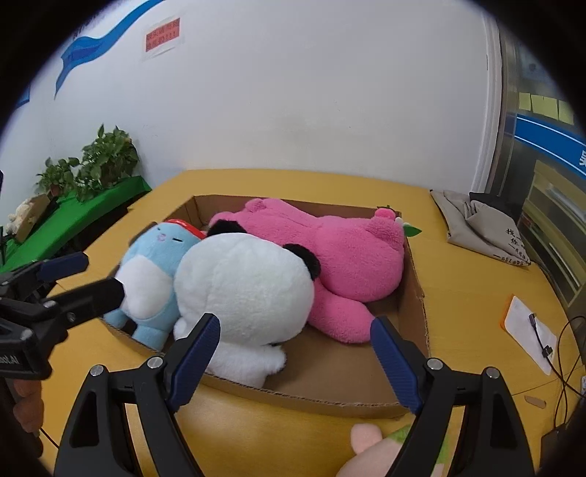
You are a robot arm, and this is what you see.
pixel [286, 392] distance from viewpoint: 23 centimetres
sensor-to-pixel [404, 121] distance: 64 centimetres
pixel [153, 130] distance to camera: 84 centimetres
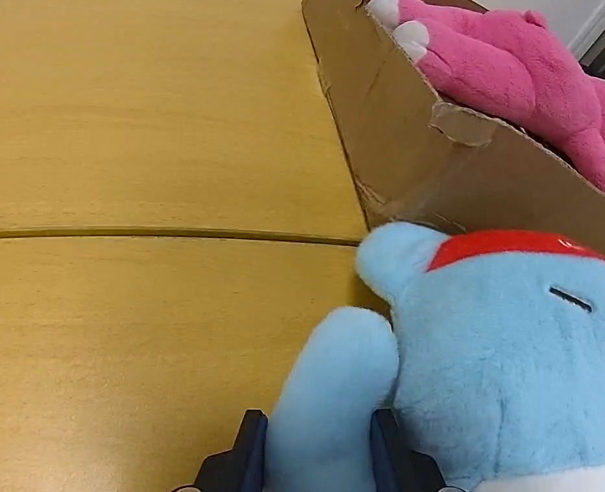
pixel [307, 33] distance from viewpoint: 32 centimetres
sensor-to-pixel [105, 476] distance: 9 centimetres
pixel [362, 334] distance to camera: 10 centimetres
